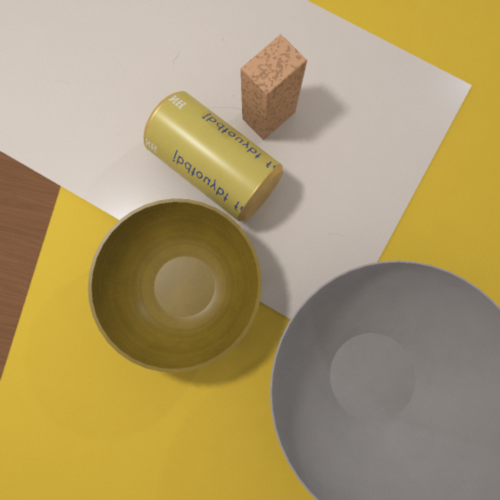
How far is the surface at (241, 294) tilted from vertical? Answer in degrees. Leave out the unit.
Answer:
36
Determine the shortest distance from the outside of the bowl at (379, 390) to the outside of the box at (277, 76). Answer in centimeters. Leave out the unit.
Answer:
15.6
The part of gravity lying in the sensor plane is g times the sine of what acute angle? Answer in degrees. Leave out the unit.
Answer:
8
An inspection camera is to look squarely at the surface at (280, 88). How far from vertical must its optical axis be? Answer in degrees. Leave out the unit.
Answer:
89
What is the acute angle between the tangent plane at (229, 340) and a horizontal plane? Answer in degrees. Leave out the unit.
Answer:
70
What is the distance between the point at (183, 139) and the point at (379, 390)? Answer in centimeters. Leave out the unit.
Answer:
29.3
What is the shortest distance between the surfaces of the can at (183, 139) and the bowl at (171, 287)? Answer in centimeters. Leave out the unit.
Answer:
1.0
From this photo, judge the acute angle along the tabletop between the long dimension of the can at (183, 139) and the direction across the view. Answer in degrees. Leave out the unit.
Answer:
39
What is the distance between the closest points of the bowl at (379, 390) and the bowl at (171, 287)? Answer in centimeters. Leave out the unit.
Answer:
3.0
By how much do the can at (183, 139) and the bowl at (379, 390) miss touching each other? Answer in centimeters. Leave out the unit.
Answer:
9.4
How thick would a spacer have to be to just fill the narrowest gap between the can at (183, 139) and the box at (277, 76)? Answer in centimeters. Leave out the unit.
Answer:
2.1
